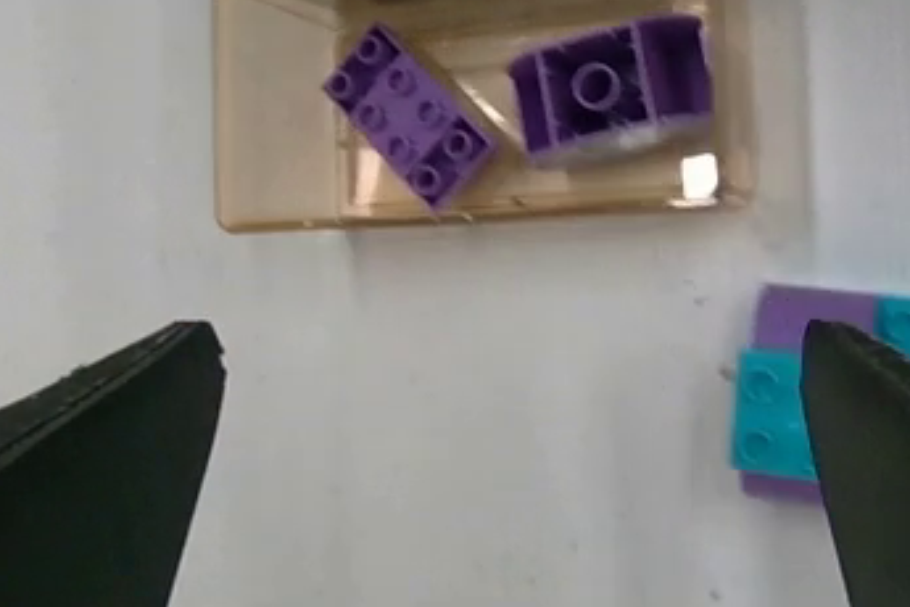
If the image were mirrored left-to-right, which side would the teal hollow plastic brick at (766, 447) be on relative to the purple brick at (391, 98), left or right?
left

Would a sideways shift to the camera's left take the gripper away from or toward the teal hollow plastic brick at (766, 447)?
away from

